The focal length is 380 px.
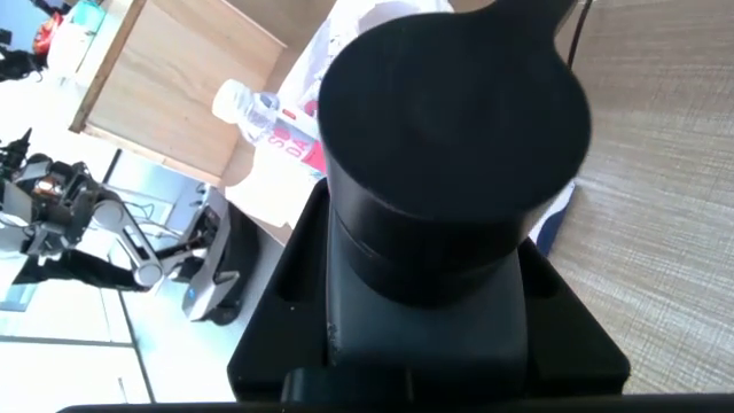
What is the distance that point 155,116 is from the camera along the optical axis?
0.677 metres

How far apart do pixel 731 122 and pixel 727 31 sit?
2.77 inches

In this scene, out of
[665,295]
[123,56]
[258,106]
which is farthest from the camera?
[123,56]

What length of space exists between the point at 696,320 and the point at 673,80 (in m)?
0.174

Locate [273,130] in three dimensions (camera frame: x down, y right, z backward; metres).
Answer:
(-0.075, -0.092, -0.375)

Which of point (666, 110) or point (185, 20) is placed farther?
point (185, 20)

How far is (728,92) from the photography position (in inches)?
10.04

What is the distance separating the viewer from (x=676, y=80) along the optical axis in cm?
27.7

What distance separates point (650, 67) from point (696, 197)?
11.2 centimetres

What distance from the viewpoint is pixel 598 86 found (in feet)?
1.035

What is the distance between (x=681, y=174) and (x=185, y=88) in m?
0.731

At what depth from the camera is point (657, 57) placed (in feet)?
0.949

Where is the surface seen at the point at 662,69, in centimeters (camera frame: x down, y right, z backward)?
(-10.5, 22.9, -28.5)

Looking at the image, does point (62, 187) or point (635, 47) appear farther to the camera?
point (62, 187)

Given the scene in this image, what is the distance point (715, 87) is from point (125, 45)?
2.491 feet

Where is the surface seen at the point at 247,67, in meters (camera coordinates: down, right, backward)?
(-0.272, -0.232, -0.735)

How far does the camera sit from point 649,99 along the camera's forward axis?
0.286 metres

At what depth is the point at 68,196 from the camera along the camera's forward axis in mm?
1590

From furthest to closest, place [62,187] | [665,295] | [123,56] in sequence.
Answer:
[62,187] → [123,56] → [665,295]

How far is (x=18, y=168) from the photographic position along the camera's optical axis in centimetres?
164.6

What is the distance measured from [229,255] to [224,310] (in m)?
0.298

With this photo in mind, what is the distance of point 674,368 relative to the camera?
0.231m

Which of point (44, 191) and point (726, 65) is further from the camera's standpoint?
point (44, 191)
